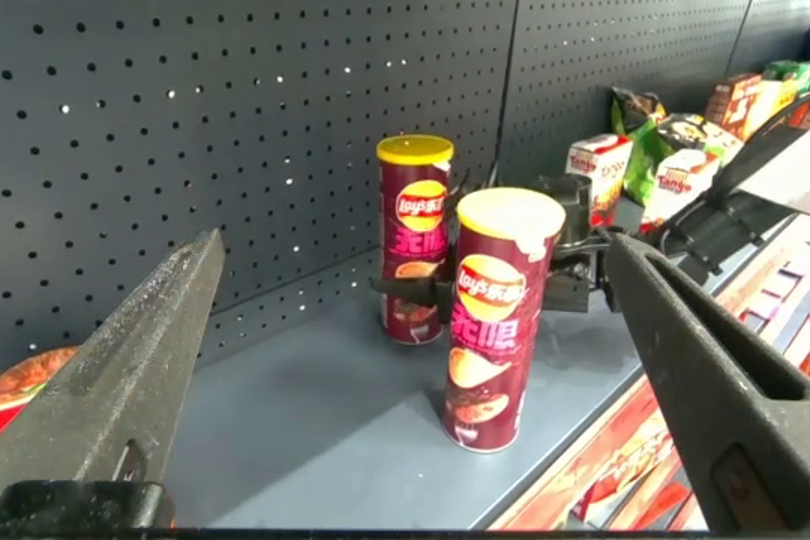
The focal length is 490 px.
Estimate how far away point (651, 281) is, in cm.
10.9
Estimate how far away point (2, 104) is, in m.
0.348
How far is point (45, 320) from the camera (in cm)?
41.9
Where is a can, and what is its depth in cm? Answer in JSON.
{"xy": [512, 218], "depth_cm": 34.0}
